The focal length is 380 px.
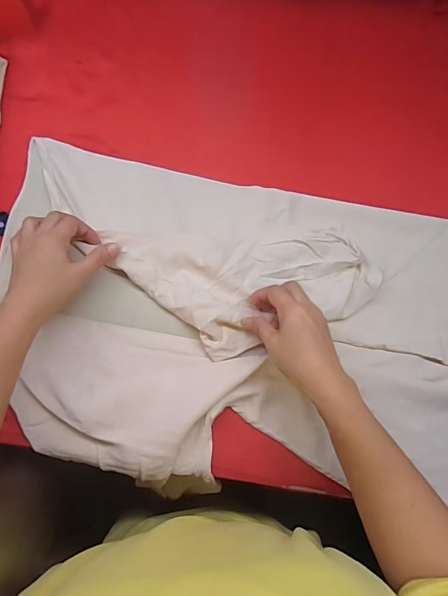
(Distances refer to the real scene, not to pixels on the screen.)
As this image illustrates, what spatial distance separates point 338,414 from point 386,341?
167 millimetres

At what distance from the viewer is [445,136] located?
0.574m

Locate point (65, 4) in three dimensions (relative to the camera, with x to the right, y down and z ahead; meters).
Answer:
(-0.209, -0.377, 0.526)

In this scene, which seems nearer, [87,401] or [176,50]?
[87,401]

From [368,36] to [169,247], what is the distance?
16.93 inches

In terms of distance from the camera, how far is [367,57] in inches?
22.64

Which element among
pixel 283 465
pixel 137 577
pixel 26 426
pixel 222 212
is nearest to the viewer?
pixel 137 577

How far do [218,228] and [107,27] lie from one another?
0.318 meters

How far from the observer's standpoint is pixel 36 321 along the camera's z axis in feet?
1.163

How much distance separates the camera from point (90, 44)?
52.0 cm

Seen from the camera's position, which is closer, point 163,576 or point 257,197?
point 163,576

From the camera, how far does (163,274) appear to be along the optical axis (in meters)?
0.439

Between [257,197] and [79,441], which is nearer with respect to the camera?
[79,441]

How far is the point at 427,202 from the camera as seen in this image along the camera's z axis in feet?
1.887

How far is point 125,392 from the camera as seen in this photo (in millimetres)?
411

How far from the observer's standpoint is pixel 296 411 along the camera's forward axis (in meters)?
0.437

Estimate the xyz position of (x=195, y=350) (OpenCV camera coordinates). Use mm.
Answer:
(-35, 68, 444)

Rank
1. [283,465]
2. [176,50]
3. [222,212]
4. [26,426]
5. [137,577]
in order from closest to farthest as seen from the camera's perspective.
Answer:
1. [137,577]
2. [26,426]
3. [283,465]
4. [222,212]
5. [176,50]

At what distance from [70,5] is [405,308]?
588mm

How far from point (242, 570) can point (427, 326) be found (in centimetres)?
38.2

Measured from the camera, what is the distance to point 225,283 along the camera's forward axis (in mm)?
444

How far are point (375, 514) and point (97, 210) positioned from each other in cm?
43.7

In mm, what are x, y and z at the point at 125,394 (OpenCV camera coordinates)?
(-111, 112, 410)
